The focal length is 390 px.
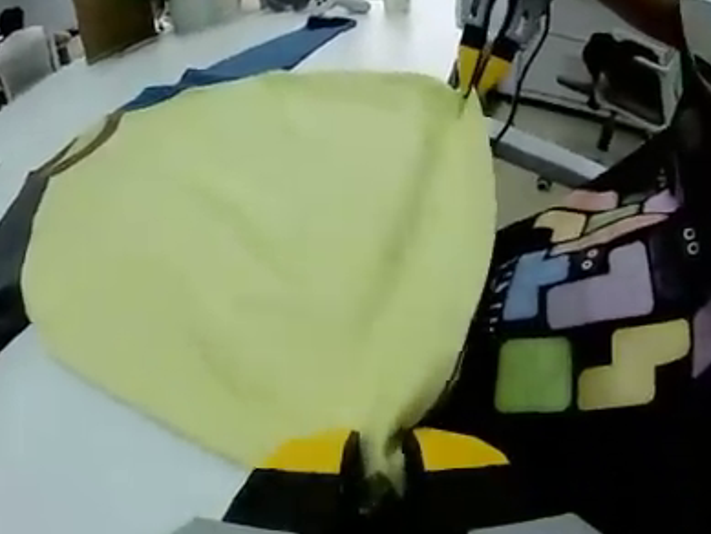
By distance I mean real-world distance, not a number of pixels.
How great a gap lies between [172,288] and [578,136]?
2.09m

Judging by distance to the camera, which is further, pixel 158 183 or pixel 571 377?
pixel 158 183

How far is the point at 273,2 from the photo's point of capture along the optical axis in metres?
0.77

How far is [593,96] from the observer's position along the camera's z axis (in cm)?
103.9

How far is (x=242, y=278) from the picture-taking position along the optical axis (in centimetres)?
18.5

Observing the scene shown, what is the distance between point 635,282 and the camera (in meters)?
0.16

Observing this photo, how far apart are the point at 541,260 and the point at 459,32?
1.715 feet

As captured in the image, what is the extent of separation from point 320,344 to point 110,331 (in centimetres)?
11.0

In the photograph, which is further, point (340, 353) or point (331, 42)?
point (331, 42)

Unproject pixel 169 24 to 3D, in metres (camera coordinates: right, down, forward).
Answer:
(-0.557, -0.690, 0.857)

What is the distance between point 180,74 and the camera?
1.506 ft

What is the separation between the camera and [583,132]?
172.7 cm

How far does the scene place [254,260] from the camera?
0.19 metres

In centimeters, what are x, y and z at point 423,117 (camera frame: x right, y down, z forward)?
(5.3, -12.1, 29.2)

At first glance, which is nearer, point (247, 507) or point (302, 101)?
point (247, 507)

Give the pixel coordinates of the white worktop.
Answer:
[63, 501]

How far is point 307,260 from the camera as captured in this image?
0.19 metres

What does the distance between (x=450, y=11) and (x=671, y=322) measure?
832mm
